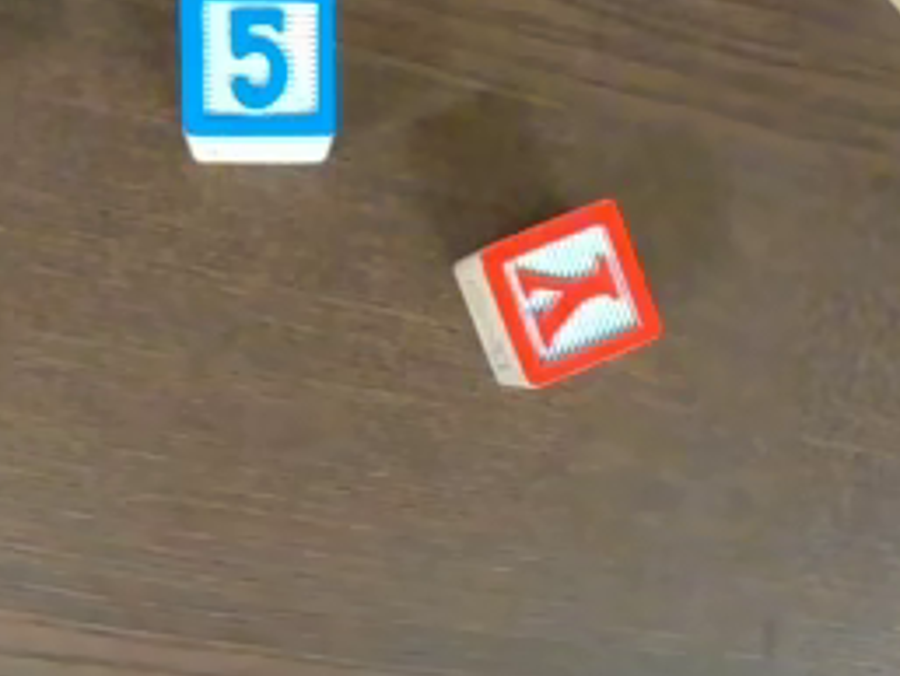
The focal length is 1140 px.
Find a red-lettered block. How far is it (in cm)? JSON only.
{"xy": [555, 281], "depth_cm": 22.9}
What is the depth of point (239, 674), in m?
0.264
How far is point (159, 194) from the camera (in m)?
0.252
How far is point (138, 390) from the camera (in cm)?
25.6
